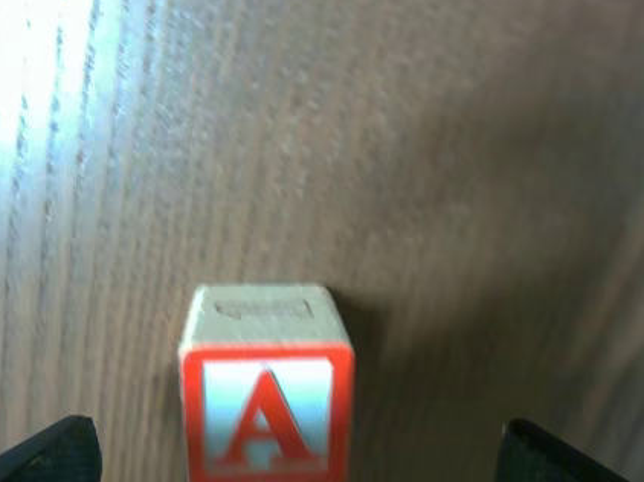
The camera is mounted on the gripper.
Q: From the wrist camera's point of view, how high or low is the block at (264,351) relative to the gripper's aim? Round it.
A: Estimate: 2 cm up.
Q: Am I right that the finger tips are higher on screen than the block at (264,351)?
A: No.
